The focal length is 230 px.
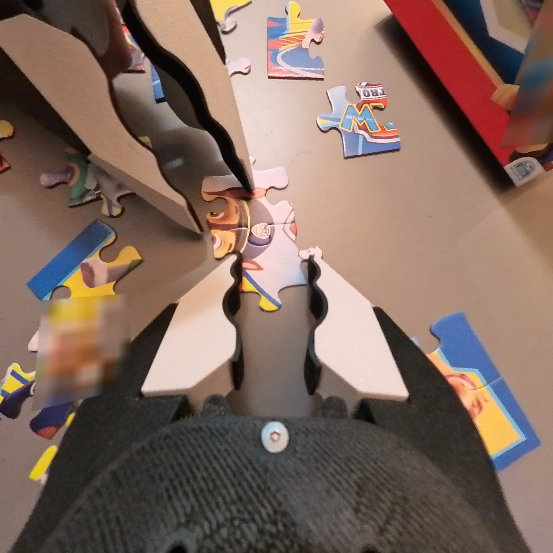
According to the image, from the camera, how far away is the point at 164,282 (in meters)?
0.15

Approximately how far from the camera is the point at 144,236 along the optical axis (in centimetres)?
15.9

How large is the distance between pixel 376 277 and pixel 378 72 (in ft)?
0.54

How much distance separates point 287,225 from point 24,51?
132mm

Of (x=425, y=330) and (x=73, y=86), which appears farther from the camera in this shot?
(x=425, y=330)

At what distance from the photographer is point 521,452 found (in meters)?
0.14

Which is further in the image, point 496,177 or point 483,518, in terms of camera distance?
point 496,177

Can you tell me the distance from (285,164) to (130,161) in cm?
10.0

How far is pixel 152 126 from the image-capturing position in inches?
6.73

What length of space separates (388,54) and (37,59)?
228mm

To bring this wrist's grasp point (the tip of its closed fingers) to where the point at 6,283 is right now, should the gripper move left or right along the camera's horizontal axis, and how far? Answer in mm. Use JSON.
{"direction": "left", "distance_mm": 174}

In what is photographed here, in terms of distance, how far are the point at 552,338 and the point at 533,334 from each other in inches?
0.49

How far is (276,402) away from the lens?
14.2 cm

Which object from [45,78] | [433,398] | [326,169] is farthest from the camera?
[326,169]

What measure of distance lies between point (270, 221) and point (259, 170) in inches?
1.57

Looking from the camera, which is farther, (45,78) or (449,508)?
(45,78)

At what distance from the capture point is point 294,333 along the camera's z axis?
0.15 m

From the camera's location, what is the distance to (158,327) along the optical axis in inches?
3.20

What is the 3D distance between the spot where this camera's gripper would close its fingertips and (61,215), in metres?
0.15

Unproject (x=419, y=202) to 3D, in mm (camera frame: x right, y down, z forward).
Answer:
(102, -53, 167)

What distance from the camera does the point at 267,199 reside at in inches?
6.46

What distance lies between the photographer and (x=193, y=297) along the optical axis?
0.10m

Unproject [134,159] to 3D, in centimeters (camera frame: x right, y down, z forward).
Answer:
(-6.7, -5.5, 10.9)

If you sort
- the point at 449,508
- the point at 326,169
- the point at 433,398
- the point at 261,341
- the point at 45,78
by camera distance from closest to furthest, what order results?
the point at 449,508 → the point at 433,398 → the point at 45,78 → the point at 261,341 → the point at 326,169

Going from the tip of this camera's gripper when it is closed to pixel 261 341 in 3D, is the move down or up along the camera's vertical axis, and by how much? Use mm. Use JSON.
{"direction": "down", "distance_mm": 56}

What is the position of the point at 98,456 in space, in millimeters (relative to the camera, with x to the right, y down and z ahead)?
(-38, 39, 50)

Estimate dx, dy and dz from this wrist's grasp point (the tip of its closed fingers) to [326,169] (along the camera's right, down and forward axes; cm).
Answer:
(3.7, -6.4, 1.7)
